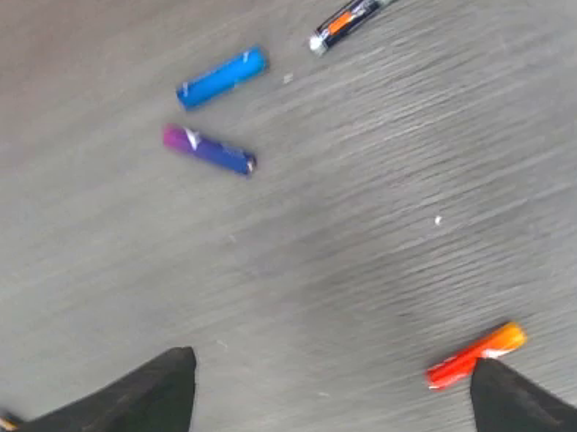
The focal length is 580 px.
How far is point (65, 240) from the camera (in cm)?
27.9
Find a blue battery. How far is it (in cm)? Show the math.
Pixel: (195, 92)
Edge pixels: (181, 100), (264, 56)
Size in pixels = √((264 − 181)² + (100 − 56)²) = 94 px
True size ≈ 4.2 cm
Distance from the camera = focal length × true size / size in pixels = 580 × 4.2 / 94 = 25.9 cm
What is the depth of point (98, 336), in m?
0.279
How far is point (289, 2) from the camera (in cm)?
24.7
